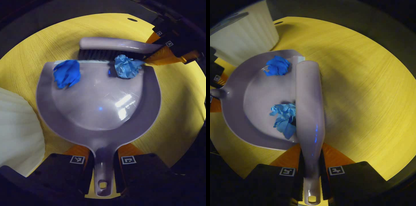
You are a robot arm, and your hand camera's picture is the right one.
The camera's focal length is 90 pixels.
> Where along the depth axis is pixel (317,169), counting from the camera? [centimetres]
around 9.1 centimetres
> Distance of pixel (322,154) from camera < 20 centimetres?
yes
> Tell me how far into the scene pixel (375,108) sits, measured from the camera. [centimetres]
around 15.9 centimetres
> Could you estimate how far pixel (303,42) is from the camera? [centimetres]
around 20.8 centimetres
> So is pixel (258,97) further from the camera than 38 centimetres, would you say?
no
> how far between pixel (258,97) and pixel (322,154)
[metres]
around 0.166 metres
